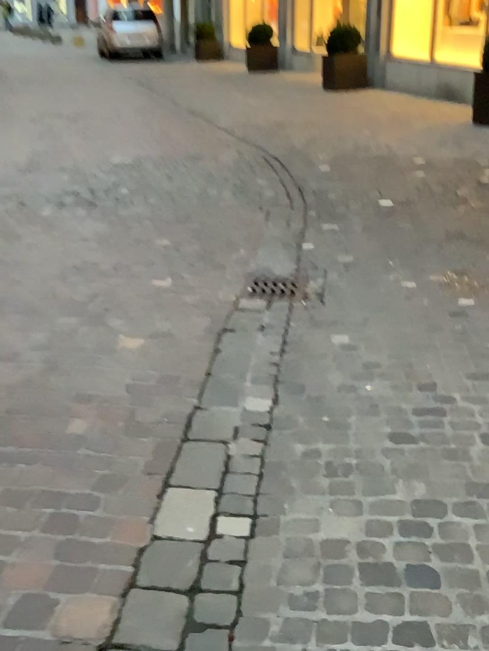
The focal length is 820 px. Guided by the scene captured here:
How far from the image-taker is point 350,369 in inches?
126

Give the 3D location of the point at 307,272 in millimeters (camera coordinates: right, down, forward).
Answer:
(334, -284, 4350)

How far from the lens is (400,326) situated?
3629 millimetres

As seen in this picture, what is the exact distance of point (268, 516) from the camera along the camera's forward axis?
226 cm

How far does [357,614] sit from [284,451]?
81 cm

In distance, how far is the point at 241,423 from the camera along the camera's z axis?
9.15 ft

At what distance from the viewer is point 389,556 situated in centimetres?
206

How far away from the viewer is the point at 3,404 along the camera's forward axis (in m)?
2.88

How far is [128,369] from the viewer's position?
3.19 metres

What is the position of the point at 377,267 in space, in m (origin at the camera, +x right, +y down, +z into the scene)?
(0.71, -0.31, 4.39)

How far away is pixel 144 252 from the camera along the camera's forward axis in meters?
4.60

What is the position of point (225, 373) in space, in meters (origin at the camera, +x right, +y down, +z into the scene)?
(-0.07, 0.19, 3.18)

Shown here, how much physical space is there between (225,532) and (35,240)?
2955 mm

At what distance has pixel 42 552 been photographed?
207 cm

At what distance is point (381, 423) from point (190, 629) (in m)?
1.16

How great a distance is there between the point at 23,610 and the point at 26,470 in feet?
2.15
